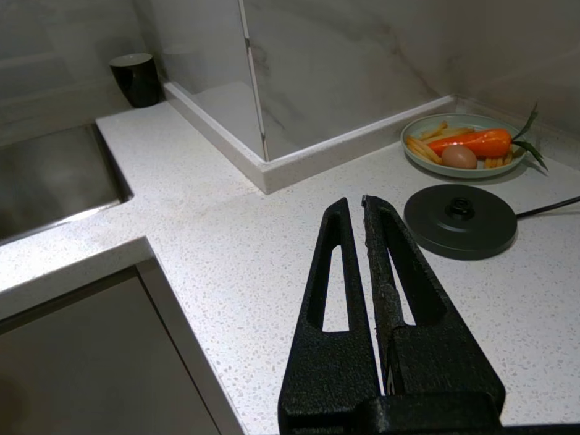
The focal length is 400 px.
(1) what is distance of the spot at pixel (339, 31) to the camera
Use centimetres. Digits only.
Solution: 54.1
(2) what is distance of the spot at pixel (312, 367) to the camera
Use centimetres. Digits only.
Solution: 7.4
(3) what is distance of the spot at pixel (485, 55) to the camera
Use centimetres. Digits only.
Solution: 63.8
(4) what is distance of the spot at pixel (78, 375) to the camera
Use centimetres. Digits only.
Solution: 61.2
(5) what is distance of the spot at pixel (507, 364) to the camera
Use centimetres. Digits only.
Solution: 33.7
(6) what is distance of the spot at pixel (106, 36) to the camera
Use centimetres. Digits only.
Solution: 92.3
